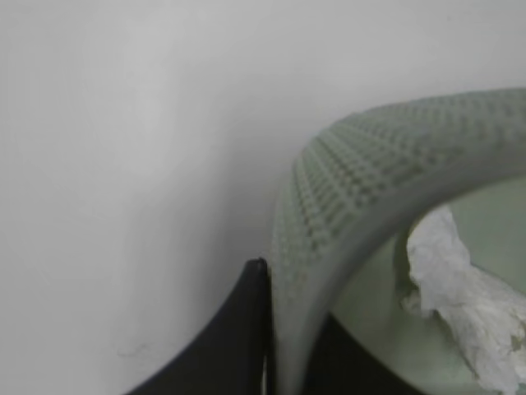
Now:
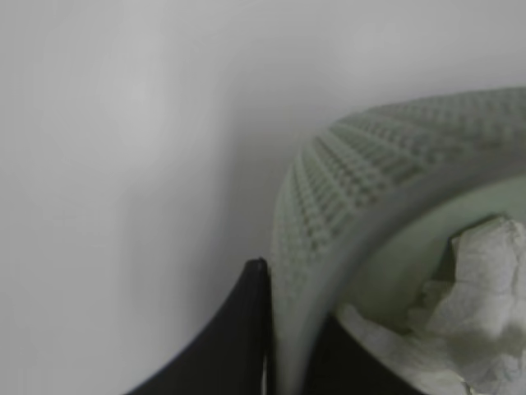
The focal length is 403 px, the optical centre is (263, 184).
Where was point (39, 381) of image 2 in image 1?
[103, 219]
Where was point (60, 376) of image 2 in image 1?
[124, 214]
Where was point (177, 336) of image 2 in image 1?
[234, 180]
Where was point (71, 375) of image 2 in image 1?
[134, 214]
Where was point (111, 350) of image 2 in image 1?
[173, 190]
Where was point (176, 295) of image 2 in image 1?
[235, 136]
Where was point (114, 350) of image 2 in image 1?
[176, 189]
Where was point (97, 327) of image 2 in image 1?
[162, 164]
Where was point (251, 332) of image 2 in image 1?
on the gripper
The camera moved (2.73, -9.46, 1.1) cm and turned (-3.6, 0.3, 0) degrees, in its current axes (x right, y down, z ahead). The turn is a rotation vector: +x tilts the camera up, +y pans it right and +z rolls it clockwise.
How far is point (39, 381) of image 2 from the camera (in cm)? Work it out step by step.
In image 1: (103, 219)
Lens distortion: small
Corrected for the turn = (103, 219) rotated by (3.6, -0.3, 0) degrees = (101, 194)
Shift in y = 194 - 381 = -187 px
Pixels from centre = 194 - 184 = 10 px
Depth = (focal length * move down - pixels from centre * move ahead) / shift = (403 * (-9.46) - 10 * 1.1) / (-187) = (-3812.38 - 11) / (-187) = -3823.38 / (-187) = 20.4 cm
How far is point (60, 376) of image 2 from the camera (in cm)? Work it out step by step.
In image 1: (124, 214)
Lens distortion: small
Corrected for the turn = (124, 214) rotated by (3.6, -0.3, 0) degrees = (122, 189)
Shift in y = 189 - 376 = -187 px
Pixels from centre = 189 - 184 = 5 px
Depth = (focal length * move down - pixels from centre * move ahead) / shift = (403 * (-9.46) - 5 * 1.1) / (-187) = (-3812.38 - 5.5) / (-187) = -3817.88 / (-187) = 20.4 cm
